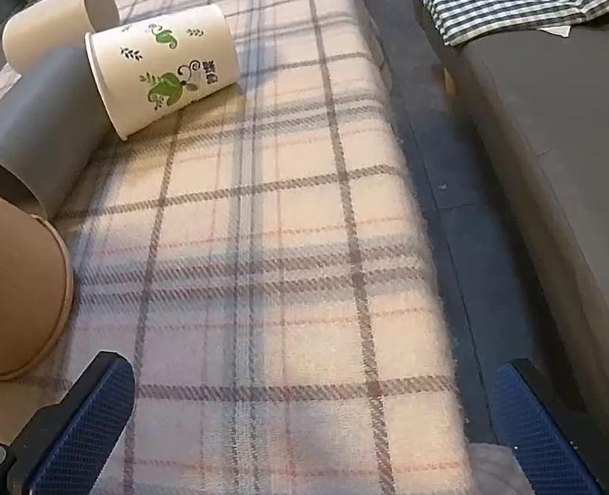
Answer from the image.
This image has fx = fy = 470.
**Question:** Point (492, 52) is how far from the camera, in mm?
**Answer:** 578 mm

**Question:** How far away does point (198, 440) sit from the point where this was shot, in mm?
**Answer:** 156 mm

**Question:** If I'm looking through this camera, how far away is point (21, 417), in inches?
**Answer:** 6.9 in

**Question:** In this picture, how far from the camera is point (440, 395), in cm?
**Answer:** 14.9 cm

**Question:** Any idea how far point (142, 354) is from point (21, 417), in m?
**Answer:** 0.071 m

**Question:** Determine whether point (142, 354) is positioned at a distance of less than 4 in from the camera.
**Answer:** No

